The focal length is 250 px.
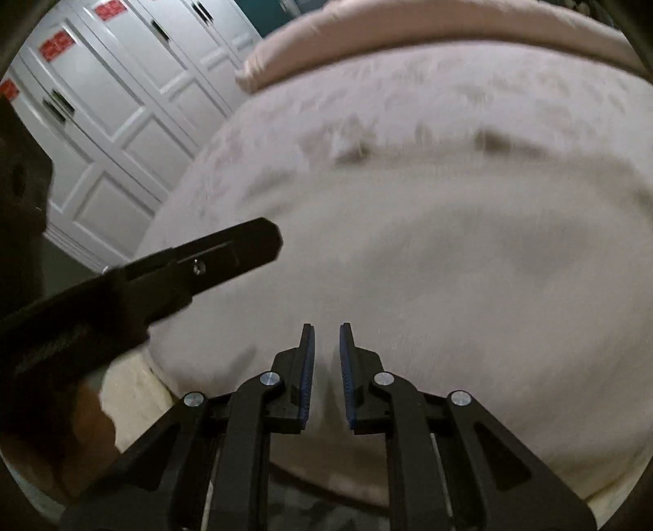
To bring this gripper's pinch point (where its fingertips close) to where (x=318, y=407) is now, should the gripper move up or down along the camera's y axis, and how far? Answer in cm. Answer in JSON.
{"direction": "down", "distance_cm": 5.0}

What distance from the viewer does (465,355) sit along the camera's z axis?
0.383 feet

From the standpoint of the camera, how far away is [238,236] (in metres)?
0.10

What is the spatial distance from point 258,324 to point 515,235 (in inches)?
7.88

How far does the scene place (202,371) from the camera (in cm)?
19.3

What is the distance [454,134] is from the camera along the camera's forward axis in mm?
231

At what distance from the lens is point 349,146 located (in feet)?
0.98

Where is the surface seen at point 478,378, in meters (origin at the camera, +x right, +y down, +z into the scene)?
(0.082, 0.059, 0.107)

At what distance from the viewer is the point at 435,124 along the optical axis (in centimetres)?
25.5

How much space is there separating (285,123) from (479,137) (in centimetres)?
37.0

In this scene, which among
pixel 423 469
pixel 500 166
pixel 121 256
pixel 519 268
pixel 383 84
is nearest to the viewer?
pixel 423 469

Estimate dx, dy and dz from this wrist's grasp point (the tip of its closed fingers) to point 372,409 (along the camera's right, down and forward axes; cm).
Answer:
(1.4, 1.0, -5.7)

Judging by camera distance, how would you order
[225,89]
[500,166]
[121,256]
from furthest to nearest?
1. [225,89]
2. [121,256]
3. [500,166]

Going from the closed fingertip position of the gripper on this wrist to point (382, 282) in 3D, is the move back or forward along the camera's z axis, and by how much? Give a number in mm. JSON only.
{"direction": "forward", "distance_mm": 34}

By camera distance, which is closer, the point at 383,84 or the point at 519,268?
the point at 519,268

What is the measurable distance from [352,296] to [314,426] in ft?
0.29

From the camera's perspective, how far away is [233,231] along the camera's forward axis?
99 millimetres

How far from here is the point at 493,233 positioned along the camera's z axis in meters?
0.14

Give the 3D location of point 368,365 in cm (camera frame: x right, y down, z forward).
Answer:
(1.7, 3.9, 9.4)

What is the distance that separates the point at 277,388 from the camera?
0.08 metres

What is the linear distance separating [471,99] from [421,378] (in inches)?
14.20

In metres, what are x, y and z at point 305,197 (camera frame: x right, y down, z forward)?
(-0.022, -0.075, 0.260)

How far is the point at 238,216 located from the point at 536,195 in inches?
13.05

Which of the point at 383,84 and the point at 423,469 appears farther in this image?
the point at 383,84

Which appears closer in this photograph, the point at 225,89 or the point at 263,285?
the point at 263,285

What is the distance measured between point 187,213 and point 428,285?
1.439ft

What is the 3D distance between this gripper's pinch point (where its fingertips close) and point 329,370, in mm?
33
